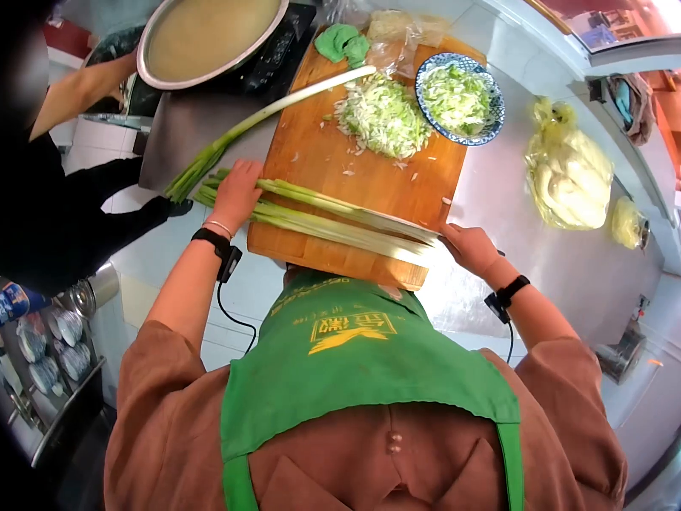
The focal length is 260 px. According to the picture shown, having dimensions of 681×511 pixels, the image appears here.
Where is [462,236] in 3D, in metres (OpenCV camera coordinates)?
(0.221, -0.036, 0.442)

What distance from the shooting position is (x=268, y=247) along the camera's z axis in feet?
1.857

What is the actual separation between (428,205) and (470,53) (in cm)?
43.9

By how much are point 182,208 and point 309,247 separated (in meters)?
1.018

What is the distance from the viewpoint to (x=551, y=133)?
51.5cm

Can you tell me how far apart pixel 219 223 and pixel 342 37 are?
46.2 cm

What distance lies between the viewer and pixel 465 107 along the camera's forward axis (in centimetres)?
45.8

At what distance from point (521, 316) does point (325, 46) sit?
666 millimetres

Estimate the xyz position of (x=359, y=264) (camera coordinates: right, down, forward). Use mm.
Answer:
(43, 21, 593)

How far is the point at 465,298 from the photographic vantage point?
2.232ft

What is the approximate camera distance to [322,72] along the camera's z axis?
473mm

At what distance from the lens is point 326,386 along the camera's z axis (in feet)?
0.516

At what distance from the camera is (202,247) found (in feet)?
1.195

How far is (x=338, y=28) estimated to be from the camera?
1.337ft

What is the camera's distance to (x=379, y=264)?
593mm

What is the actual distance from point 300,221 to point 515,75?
0.716 meters

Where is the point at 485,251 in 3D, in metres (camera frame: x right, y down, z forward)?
(0.262, -0.007, 0.423)

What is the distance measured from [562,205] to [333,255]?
66.8 cm
